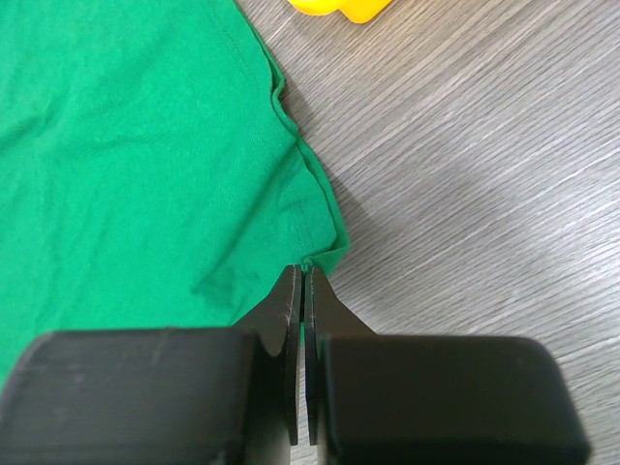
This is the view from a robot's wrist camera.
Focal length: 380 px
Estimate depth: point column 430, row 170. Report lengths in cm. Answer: 18.8 cm, roughly.
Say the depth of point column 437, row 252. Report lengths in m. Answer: 0.190 m.
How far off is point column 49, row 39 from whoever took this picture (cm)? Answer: It's about 30.1 cm away.
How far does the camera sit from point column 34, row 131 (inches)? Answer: Point column 34, row 131 sits about 12.6 in away.
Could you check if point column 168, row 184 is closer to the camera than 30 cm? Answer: yes
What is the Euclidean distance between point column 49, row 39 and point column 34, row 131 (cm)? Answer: About 7.6 cm.
